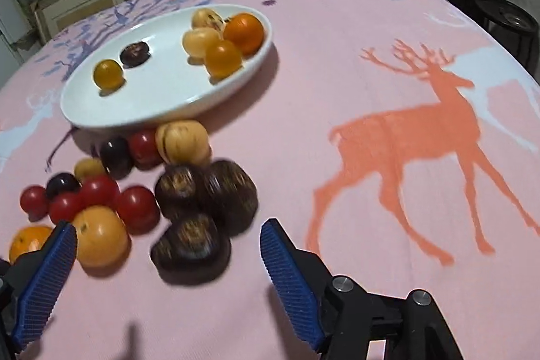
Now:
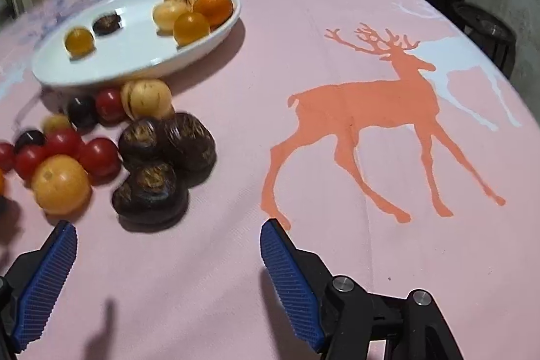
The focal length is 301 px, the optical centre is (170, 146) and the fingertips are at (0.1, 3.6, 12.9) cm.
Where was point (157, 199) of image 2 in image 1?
[198, 256]
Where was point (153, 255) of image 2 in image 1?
[194, 309]
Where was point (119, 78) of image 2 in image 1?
[153, 119]
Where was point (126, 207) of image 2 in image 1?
[166, 264]
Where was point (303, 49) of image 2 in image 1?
[340, 74]
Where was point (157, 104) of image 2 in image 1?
[194, 148]
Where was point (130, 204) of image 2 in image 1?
[170, 261]
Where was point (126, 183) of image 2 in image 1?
[165, 237]
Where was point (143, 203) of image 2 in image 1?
[184, 260]
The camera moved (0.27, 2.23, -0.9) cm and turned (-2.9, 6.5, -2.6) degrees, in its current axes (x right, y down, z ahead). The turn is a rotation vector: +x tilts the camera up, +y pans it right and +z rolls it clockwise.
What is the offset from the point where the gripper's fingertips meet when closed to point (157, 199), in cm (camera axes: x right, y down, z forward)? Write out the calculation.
Match in image 1: (198, 256)
Lens distortion: too large to triangulate
Estimated depth ≈ 16.9 cm
Right of the camera = (x − centre x) × depth ÷ focal length = (157 − 170) × 16.9 ÷ 301 = -0.7 cm
Down from the camera = (y − centre y) × depth ÷ focal length = (199 − 146) × 16.9 ÷ 301 = 3.0 cm
From the fingertips = (right, down, depth) − fingertips = (-0.7, 3.0, 16.9) − (0.1, 3.6, 12.9) = (-0.8, -0.6, 4.0) cm
Is that point where the fingertips would close? no
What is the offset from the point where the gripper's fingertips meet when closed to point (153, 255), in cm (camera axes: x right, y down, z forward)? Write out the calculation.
Match in image 1: (194, 309)
Lens distortion: too large to triangulate
Estimated depth ≈ 16.5 cm
Right of the camera ≈ -1.0 cm
Down from the camera ≈ 6.3 cm
From the fingertips = (right, down, depth) − fingertips = (-1.0, 6.3, 16.5) − (0.1, 3.6, 12.9) = (-1.1, 2.7, 3.6) cm
Is that point where the fingertips would close? no
